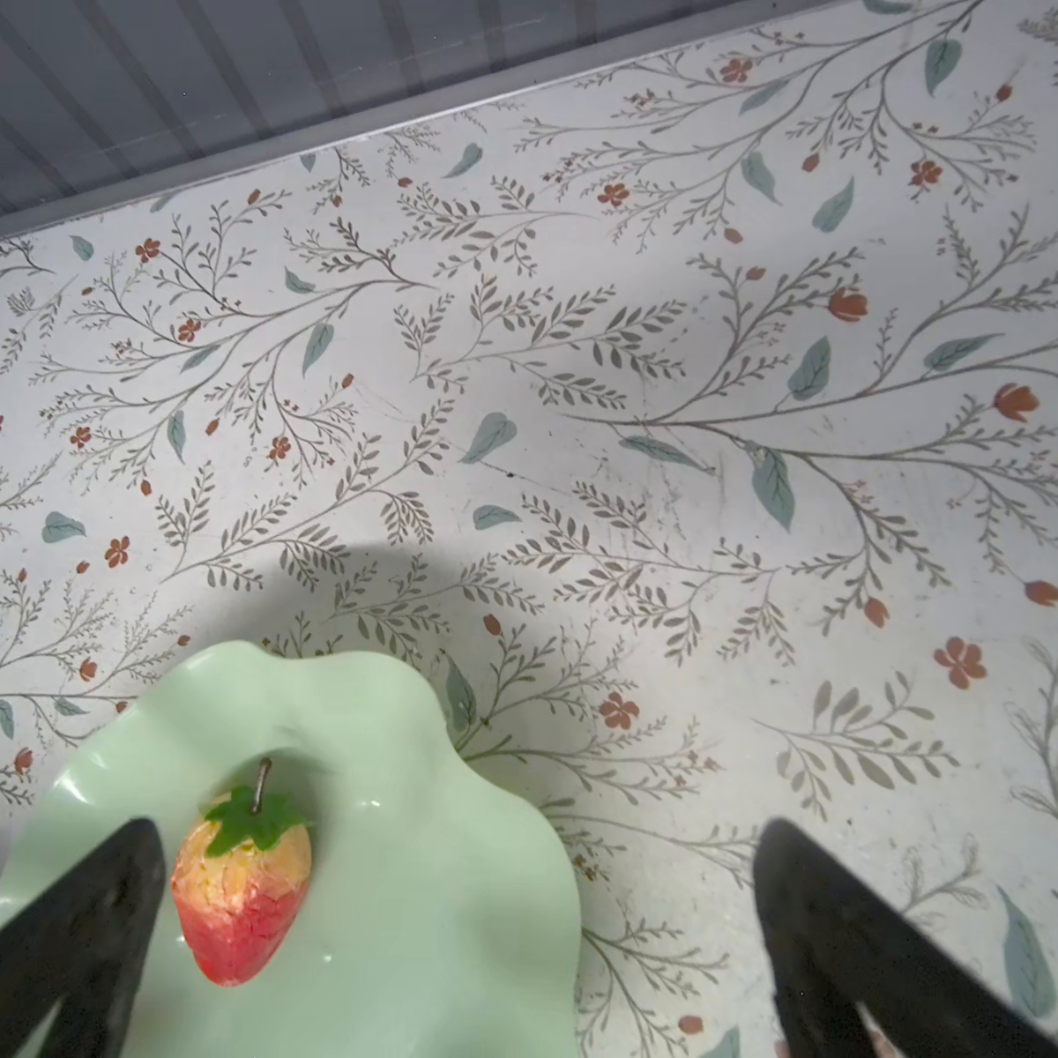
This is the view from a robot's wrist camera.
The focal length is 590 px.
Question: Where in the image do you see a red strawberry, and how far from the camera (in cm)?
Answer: column 241, row 897, 21.5 cm

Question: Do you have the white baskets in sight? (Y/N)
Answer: N

